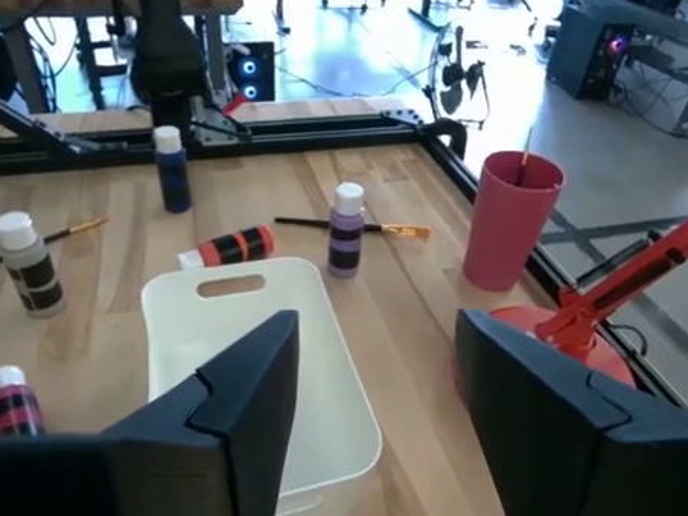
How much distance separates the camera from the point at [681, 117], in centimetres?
Roughly 290.7 cm.
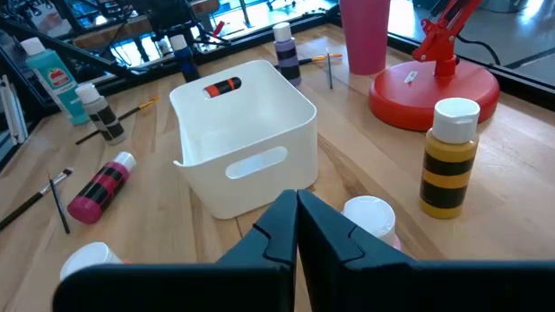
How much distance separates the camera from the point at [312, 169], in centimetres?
Roughly 29.4 cm.
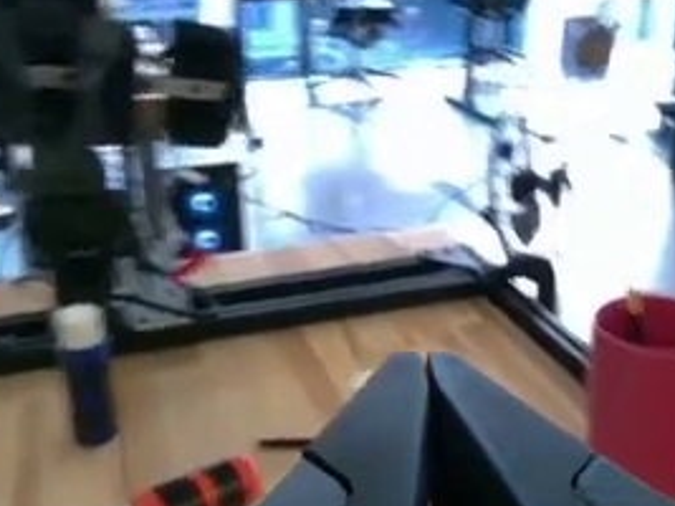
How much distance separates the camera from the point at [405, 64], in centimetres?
Roughly 472.1 cm.
